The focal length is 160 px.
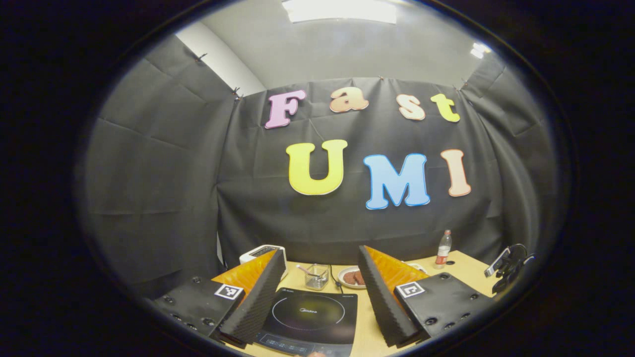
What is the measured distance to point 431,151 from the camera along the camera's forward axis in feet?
2.449

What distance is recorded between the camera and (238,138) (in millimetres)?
1009

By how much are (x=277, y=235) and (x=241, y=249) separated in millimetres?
306

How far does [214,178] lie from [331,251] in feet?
2.986

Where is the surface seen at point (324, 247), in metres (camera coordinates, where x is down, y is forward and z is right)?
(0.424, 0.805, 0.032)

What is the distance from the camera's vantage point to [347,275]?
61.2cm

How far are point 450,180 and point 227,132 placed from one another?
154.9cm

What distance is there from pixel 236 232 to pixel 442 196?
125.6 cm

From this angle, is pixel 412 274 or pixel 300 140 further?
pixel 300 140

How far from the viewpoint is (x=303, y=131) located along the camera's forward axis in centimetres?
93.4

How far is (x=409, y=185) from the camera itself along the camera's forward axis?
756 mm

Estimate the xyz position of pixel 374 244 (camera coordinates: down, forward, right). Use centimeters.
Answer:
(39.3, 74.8, 29.9)

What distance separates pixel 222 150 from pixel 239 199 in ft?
1.487

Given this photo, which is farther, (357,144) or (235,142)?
(235,142)

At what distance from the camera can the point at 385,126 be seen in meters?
0.837

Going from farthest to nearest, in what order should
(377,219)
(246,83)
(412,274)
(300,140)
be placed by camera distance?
1. (246,83)
2. (300,140)
3. (377,219)
4. (412,274)

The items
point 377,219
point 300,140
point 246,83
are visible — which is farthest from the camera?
point 246,83

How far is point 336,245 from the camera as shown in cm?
79.6

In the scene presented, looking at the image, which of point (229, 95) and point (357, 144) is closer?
point (357, 144)

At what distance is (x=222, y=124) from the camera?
100.0 cm

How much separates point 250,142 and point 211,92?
602 mm

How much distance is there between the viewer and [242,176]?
92.9cm

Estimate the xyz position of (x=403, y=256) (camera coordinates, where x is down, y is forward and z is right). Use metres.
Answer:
(0.468, 0.674, 0.455)
